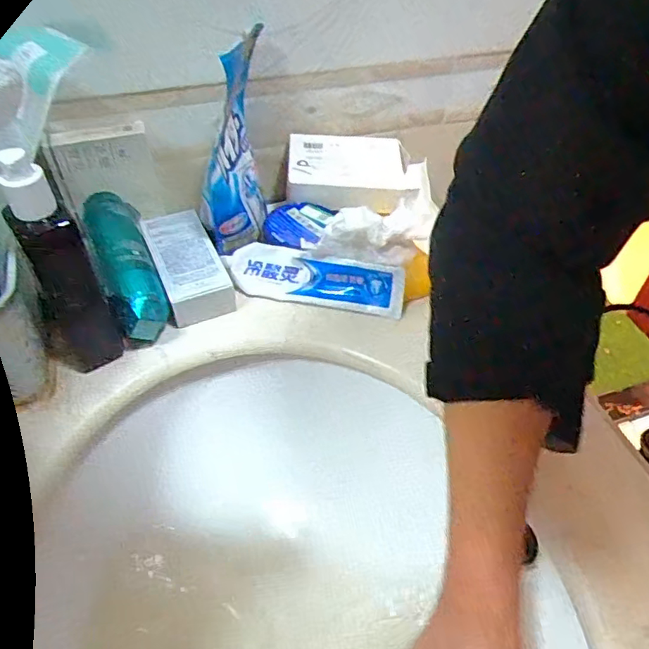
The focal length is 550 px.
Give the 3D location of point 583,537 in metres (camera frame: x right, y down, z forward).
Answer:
(0.163, 0.134, 0.347)

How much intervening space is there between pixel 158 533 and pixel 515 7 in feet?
1.858

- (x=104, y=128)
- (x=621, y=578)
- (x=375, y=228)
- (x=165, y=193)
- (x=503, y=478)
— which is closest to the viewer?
(x=503, y=478)

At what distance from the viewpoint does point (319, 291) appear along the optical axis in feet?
1.542

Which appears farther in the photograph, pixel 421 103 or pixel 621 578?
pixel 421 103

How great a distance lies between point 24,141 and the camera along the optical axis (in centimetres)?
36.9

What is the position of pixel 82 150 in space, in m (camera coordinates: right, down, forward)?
(-0.210, -0.151, 0.479)

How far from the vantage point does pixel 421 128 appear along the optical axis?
58.5 centimetres

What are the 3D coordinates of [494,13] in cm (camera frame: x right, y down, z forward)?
(15.4, -28.3, 50.1)

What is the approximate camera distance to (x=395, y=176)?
22.03 inches

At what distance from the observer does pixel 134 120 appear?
19.28 inches

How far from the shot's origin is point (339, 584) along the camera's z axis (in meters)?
0.449

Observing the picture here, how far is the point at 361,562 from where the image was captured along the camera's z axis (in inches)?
17.96

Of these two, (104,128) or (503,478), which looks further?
(104,128)

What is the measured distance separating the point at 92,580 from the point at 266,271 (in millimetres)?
282

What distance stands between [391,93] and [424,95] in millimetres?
39

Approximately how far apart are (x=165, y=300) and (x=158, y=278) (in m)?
0.021

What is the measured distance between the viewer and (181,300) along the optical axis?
43.3 centimetres

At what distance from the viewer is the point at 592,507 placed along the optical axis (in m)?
0.358

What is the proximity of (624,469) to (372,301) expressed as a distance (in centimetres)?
22.1

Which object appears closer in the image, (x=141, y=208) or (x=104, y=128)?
(x=104, y=128)

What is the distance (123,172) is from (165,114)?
6.5 centimetres

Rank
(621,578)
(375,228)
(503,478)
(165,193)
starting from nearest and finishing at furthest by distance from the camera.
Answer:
1. (503,478)
2. (621,578)
3. (375,228)
4. (165,193)
